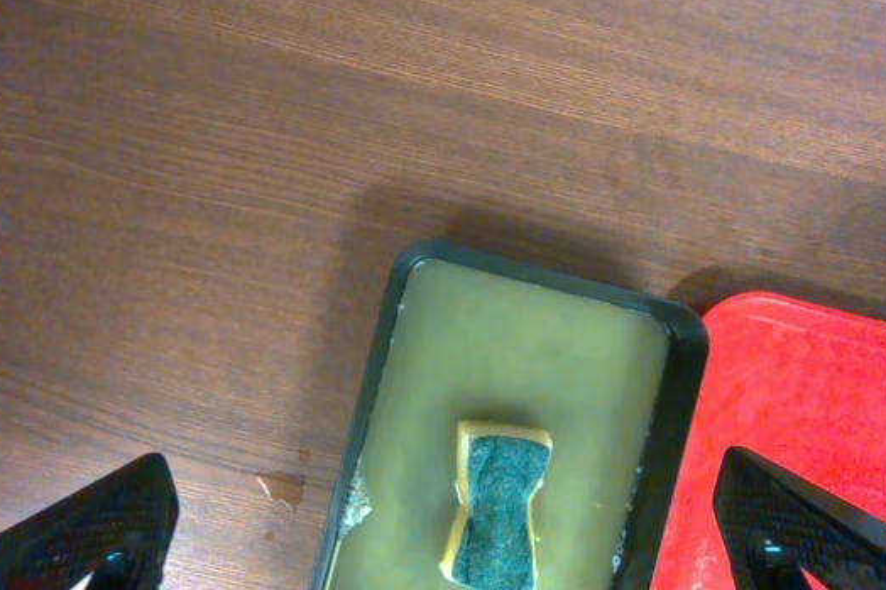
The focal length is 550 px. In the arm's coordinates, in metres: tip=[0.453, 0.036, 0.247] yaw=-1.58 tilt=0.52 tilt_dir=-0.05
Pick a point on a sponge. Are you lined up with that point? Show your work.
Sponge: at (503, 452)
Spot straight below the gripper: (438, 367)
Offset right in the picture ≈ 0.037 m
Offset up in the picture ≈ -0.047 m
Picture right, in the arm's axes = (cos(yaw), sin(yaw)) = (cos(-1.58), sin(-1.58)) = (-0.009, -1.000)
Picture up, in the arm's axes = (-sin(yaw), cos(yaw)) = (1.000, -0.009)
Move = offset right × picture right + offset up × picture up = 0.037 × (-0.009, -1.000) + (-0.047) × (1.000, -0.009) = (-0.047, -0.037) m
Goal = tip + move = (0.453, 0.036) + (-0.047, -0.037) = (0.406, -0.001) m
Length of the move = √((-0.047)² + (-0.037)²) = 0.060 m
Lined up (within 0.02 m)? 0.060 ≥ 0.02, so no
